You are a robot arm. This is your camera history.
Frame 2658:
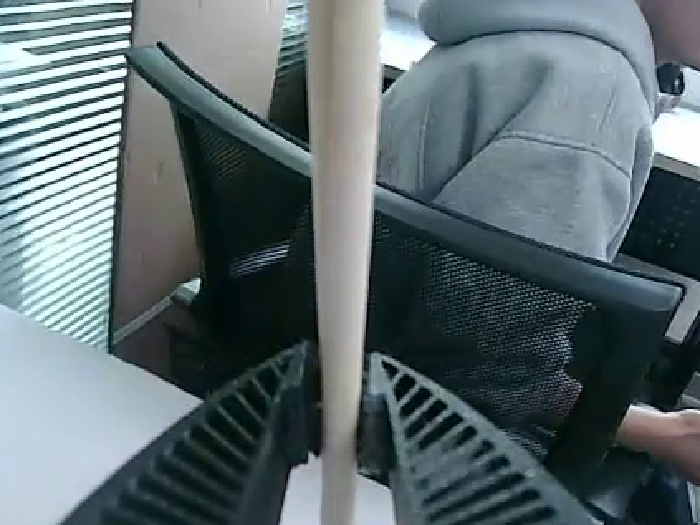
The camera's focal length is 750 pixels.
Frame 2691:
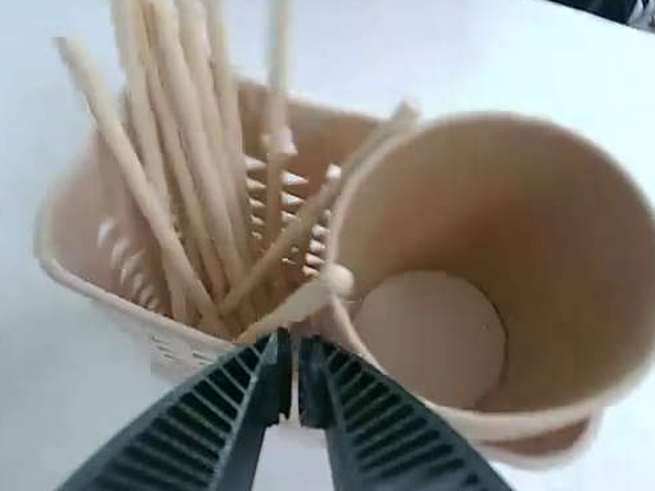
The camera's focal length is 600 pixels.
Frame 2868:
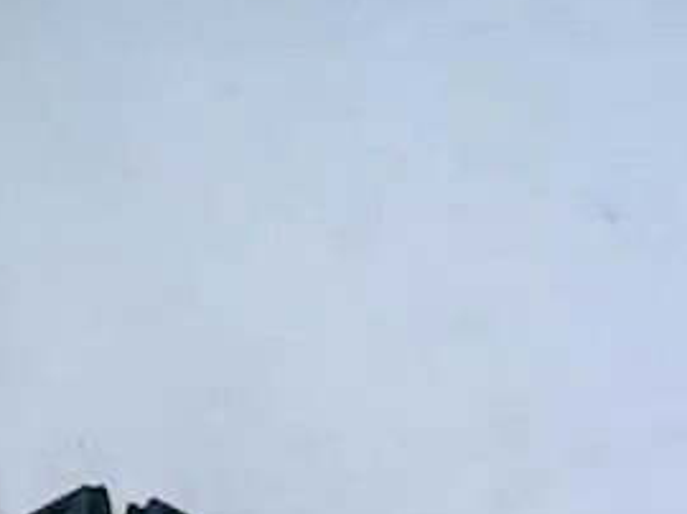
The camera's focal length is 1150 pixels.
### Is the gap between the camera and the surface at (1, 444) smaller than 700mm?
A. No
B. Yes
B

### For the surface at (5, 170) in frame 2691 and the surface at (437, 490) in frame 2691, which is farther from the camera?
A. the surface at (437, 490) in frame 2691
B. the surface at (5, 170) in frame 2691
B

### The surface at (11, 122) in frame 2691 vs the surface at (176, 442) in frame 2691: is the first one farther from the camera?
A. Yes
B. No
A

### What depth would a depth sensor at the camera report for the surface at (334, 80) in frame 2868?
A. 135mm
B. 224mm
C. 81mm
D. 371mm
D

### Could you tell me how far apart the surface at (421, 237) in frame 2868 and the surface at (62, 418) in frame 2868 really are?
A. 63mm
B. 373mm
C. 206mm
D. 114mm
D

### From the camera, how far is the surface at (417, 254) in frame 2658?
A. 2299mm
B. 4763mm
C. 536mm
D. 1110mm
C

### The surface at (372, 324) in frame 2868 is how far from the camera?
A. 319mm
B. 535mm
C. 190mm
A

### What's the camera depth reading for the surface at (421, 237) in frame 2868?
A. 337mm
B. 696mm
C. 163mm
A

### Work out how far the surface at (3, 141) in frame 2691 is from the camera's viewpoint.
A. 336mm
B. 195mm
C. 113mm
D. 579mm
A

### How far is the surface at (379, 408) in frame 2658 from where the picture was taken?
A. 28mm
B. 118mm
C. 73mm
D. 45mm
B

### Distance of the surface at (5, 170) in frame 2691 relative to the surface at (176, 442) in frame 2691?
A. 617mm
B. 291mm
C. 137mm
B

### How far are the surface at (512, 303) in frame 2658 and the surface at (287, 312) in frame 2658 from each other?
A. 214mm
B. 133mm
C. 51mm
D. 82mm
A

